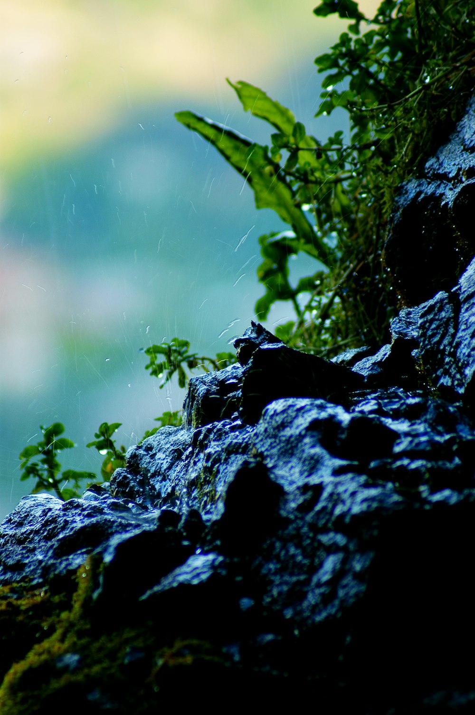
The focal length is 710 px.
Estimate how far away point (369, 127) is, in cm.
48.7
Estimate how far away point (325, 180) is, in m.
0.525
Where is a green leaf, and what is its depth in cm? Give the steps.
Location: (258, 177)
Opposite edges: (191, 112), (326, 257)
Apparent size = sqrt((326 - 191)^2 + (257 - 112)^2) = 198 px
Real size: about 16.0 cm
Depth = focal length * real size / apparent size = 710 * 16.0 / 198 = 57.4 cm
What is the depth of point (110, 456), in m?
0.477
